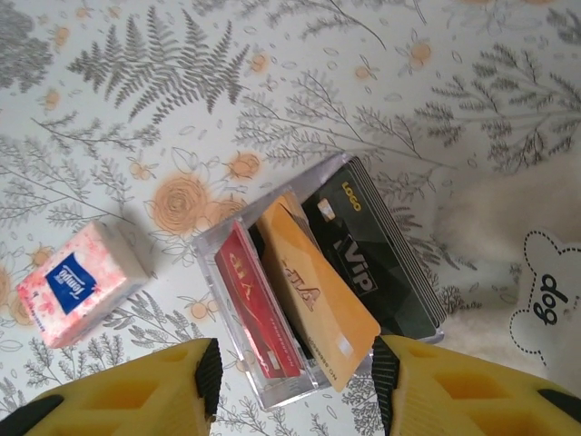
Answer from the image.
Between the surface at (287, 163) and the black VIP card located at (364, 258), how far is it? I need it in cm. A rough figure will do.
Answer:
approx 10 centimeters
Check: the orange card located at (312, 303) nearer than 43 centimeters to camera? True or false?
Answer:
True.
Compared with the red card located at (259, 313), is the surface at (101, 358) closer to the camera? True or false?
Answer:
False.
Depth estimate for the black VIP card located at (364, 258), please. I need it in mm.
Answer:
I'd estimate 175 millimeters.
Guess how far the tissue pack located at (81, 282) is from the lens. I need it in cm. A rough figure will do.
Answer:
It's 23 centimeters away.
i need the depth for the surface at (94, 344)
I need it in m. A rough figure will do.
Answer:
0.26 meters from the camera.
